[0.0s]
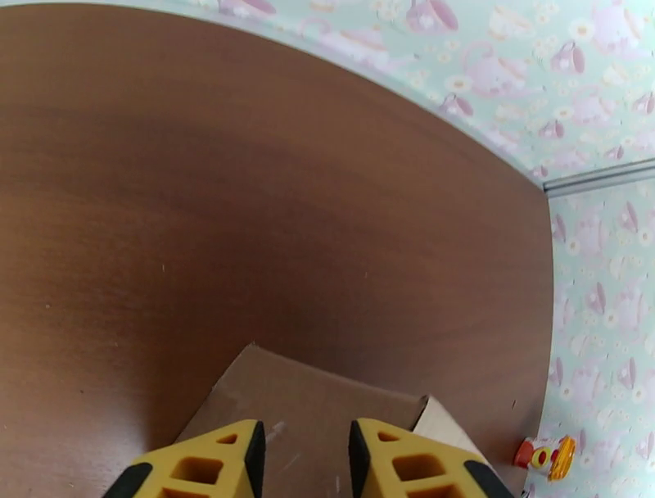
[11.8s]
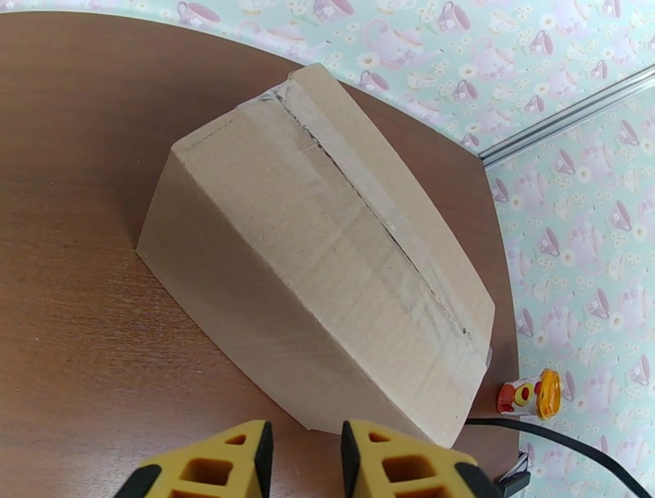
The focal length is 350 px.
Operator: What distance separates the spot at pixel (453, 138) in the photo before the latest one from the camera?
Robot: 404 mm
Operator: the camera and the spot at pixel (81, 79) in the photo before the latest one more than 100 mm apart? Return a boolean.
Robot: true
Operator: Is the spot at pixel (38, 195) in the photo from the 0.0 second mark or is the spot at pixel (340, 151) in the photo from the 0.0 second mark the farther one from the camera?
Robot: the spot at pixel (340, 151) in the photo from the 0.0 second mark
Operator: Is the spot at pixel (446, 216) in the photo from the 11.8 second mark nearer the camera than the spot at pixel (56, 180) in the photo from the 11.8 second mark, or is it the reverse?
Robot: the spot at pixel (56, 180) in the photo from the 11.8 second mark
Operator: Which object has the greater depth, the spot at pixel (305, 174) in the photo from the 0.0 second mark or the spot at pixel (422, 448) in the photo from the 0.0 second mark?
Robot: the spot at pixel (305, 174) in the photo from the 0.0 second mark
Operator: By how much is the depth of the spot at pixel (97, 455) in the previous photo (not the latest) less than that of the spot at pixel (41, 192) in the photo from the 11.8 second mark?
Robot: 51 mm
